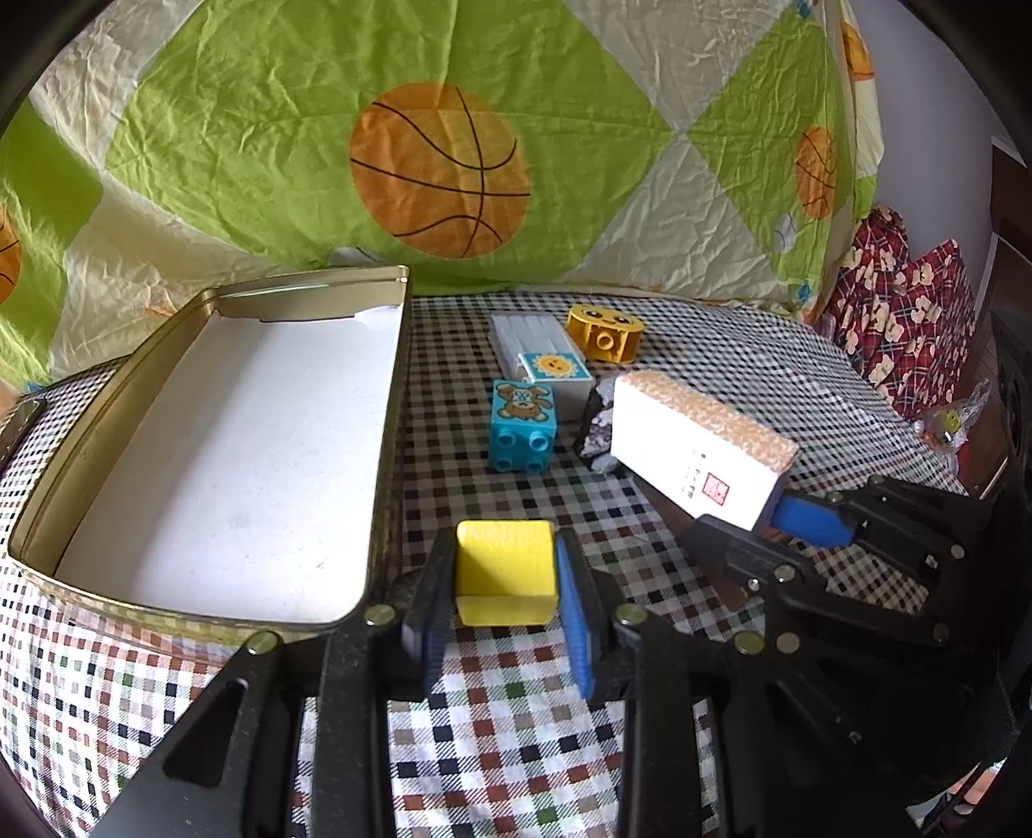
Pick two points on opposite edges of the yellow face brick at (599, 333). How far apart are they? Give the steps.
True span ≈ 6.0 cm
Edges: (565, 327), (639, 342)
Apparent span = √((639 − 565)² + (342 − 327)²) = 76 px
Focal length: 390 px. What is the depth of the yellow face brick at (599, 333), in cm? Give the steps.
Distance from the camera = focal length × true span / apparent span = 390 × 6.0 / 76 = 30.8 cm
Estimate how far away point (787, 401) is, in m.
0.301
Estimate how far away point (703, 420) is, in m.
0.128
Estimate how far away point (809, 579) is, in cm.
8.9
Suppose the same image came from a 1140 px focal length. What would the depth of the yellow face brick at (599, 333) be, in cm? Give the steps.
Distance from the camera = focal length × true span / apparent span = 1140 × 6.0 / 76 = 90.0 cm
